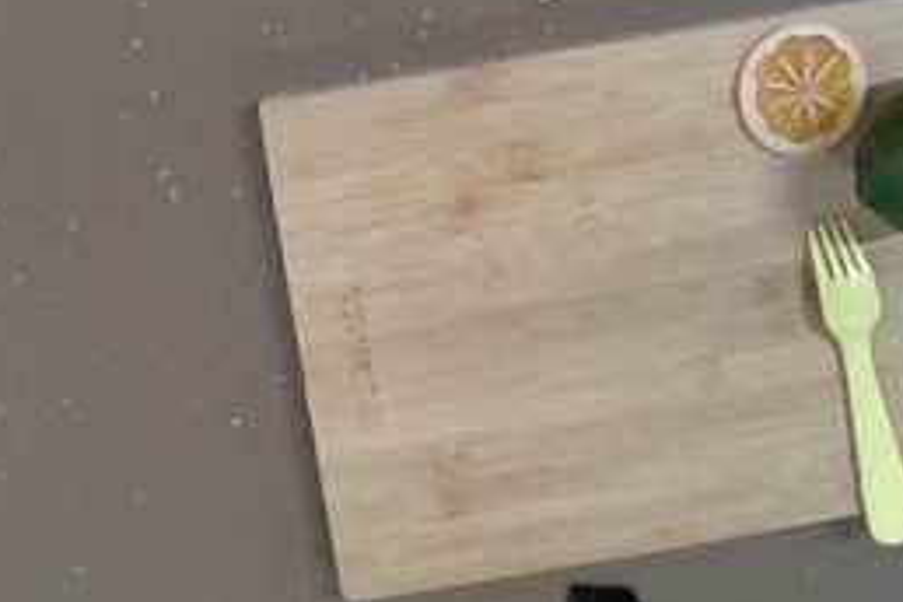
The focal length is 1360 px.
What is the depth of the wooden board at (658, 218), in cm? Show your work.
True span ≈ 23.6 cm
Endpoints: (629, 41), (712, 541)
Span in the image = √((712 - 629)² + (541 - 41)²) = 507 px
Distance from the camera = focal length · true span / span in the image = 1360 · 23.6 / 507 = 63.3 cm
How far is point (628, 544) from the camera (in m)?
0.621
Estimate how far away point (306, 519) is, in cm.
63.1
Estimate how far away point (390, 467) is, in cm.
61.2
